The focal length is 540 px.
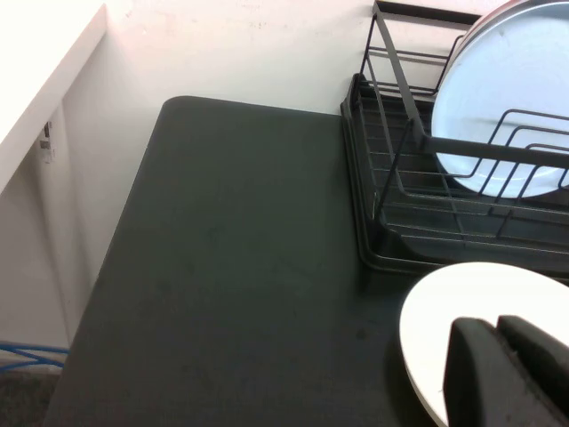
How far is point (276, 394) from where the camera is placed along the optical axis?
36.6 cm

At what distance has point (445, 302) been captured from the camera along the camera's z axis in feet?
1.421

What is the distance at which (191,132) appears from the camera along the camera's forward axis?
617 mm

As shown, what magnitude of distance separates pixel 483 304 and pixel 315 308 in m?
0.138

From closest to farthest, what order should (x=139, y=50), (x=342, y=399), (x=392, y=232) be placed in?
1. (x=342, y=399)
2. (x=392, y=232)
3. (x=139, y=50)

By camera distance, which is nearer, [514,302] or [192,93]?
[514,302]

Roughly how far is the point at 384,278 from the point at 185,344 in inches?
7.18

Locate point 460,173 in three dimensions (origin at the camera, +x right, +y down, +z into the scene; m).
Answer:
(0.187, -0.049, 0.564)

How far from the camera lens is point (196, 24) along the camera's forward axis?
629 millimetres

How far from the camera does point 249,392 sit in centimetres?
36.5

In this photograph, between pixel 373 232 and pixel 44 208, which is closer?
pixel 373 232

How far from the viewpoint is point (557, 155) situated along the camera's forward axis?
41.3 cm

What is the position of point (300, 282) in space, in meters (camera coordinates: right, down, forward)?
(0.017, 0.052, 0.452)

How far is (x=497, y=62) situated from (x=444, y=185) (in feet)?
0.460

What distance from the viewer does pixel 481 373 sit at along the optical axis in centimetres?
8.8

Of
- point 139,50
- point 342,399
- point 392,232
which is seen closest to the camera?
point 342,399

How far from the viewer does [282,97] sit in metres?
0.689

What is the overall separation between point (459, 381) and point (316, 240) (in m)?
0.393

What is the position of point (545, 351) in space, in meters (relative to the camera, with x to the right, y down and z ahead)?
(0.046, 0.023, 0.094)

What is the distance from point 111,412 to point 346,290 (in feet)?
0.672

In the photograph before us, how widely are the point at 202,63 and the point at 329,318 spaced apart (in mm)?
381

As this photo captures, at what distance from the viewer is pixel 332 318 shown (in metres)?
0.425

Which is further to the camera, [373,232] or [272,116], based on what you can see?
[272,116]
